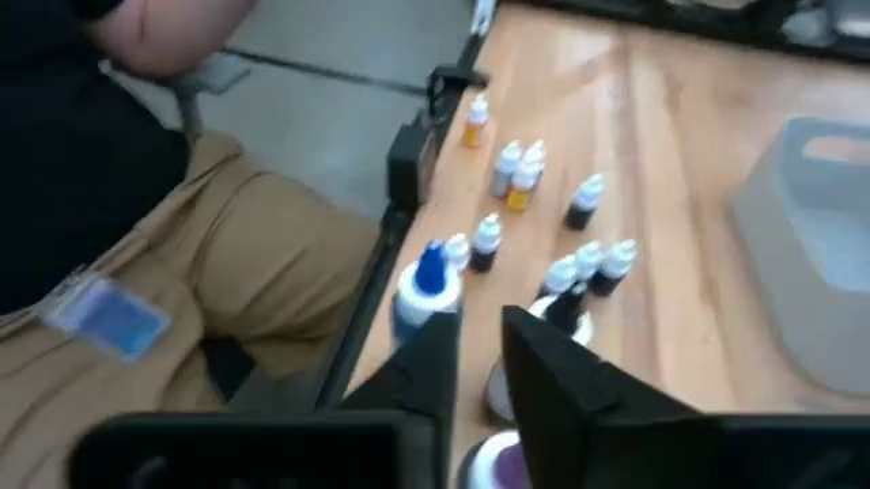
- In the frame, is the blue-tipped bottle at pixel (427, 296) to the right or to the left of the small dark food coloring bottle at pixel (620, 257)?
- left
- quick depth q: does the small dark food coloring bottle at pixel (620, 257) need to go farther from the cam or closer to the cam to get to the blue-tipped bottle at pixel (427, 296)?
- closer
